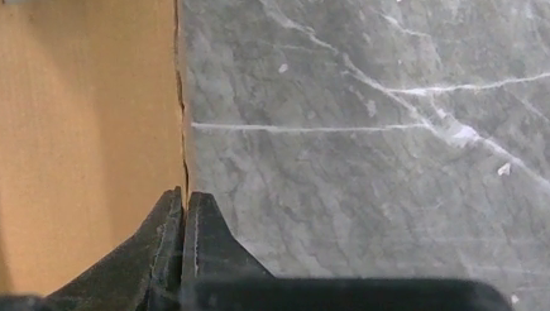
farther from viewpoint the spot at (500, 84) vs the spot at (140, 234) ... The spot at (500, 84).
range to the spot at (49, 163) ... 29.3 cm.
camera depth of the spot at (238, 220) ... 31.3 cm.
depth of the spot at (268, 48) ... 30.6 cm.
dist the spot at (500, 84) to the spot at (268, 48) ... 13.4 cm.
